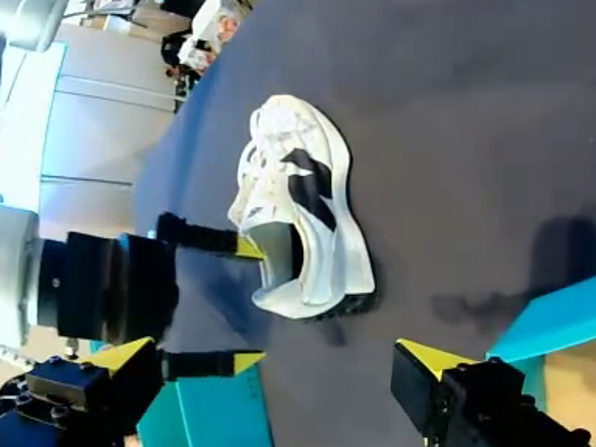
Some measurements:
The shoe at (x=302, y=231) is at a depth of 32 centimeters.
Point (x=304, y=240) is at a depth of 32 centimeters.
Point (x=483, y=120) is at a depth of 26 centimeters.
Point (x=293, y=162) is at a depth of 36 centimeters.
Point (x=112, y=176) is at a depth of 216 centimeters.
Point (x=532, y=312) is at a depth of 18 centimeters.
